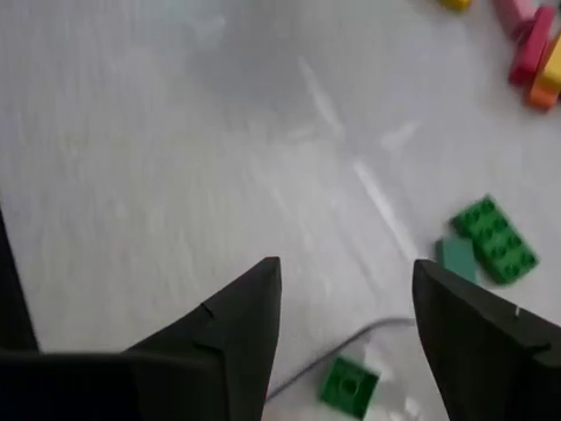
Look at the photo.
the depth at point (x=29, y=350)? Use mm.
Estimated at 278mm.

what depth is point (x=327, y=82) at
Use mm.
335mm or so.

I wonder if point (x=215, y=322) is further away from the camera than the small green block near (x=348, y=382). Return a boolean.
False

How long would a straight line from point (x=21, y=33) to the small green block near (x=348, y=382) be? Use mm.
It's about 397mm.

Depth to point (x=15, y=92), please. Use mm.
Roughly 336mm from the viewpoint.

